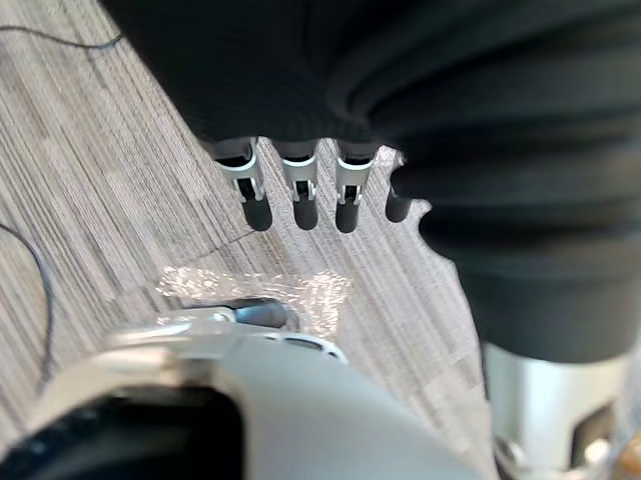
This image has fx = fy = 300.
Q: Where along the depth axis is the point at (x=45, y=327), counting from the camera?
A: 54.7 cm
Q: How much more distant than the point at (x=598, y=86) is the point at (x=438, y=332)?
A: 58.3 cm
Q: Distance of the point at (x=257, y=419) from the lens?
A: 14.0 cm
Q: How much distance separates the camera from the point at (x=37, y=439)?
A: 13.6 cm
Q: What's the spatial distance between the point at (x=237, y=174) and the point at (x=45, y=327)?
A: 64.9 cm
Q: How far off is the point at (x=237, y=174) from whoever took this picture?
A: 13.7 cm
